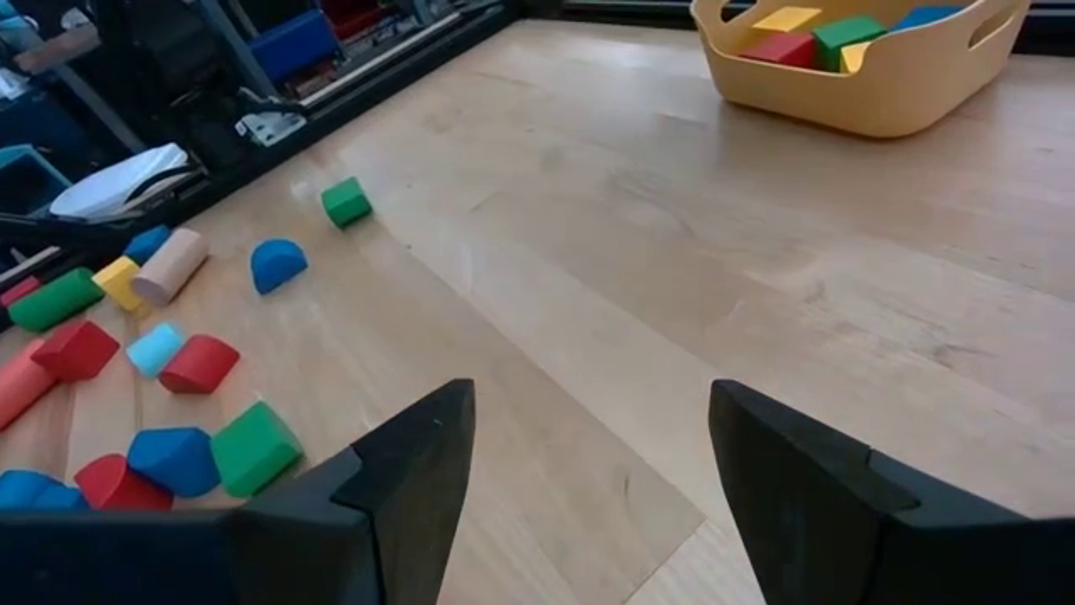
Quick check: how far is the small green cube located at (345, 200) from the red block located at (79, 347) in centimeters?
20.6 cm

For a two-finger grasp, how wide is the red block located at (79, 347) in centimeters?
4.0 cm

